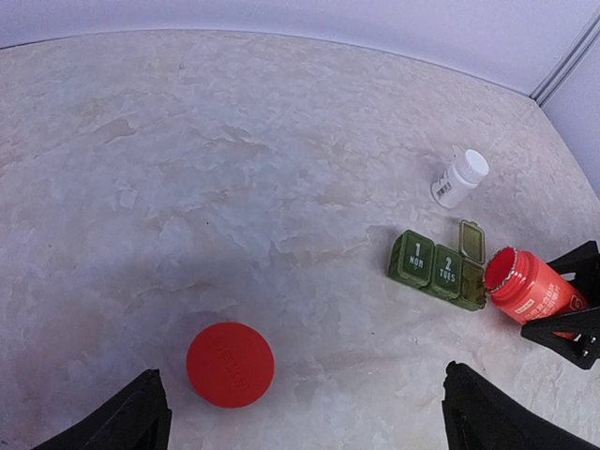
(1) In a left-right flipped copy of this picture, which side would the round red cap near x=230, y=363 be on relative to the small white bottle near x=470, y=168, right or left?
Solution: right
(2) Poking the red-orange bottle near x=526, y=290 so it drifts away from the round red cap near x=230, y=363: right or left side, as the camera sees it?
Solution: left
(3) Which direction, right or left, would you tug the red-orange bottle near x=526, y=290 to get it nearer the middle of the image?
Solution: left
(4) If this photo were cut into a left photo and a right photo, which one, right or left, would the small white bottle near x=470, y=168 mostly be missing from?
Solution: left
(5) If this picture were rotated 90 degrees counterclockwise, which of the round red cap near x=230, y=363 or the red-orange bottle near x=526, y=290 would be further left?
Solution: the red-orange bottle
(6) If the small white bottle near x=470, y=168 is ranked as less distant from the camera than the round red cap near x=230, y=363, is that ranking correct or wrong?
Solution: wrong
